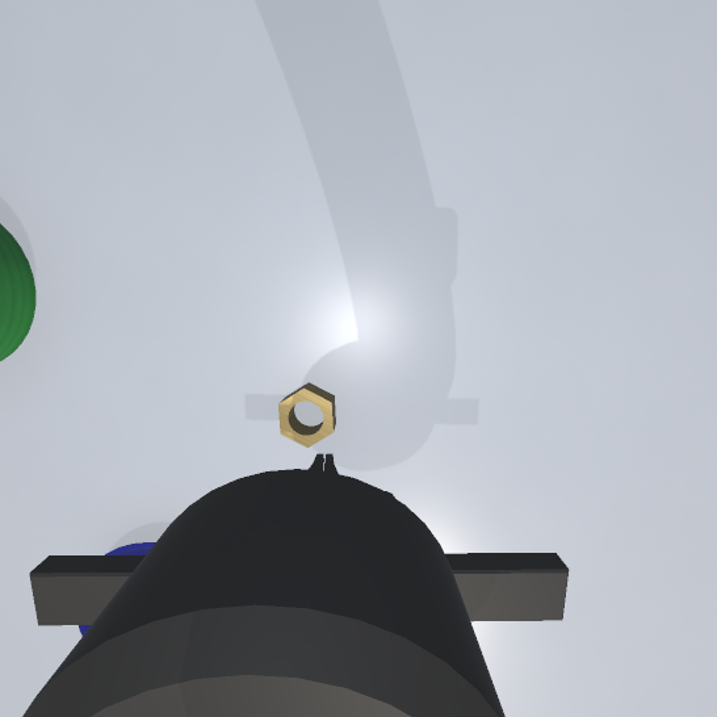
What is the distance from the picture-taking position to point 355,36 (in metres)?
0.159

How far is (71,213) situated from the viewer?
175 mm

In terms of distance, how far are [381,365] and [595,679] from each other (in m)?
0.213

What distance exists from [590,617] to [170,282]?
283mm

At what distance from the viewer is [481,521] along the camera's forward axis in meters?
0.191

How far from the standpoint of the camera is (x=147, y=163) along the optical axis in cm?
17.0

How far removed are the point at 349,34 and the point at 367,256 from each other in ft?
0.317

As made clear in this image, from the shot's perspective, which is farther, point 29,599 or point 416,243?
point 29,599

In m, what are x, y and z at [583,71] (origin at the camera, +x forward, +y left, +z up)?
(0.158, -0.099, 0.127)

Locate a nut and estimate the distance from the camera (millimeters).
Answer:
(296,426), 179 millimeters

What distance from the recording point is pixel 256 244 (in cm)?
17.4

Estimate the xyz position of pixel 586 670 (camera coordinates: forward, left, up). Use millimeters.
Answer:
(201, -126, -172)

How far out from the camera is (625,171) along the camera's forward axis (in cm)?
16.3

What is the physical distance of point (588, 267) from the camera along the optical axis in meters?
0.170

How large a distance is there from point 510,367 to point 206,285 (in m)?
0.155

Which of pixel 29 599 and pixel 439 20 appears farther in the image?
pixel 29 599

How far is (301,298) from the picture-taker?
177 mm
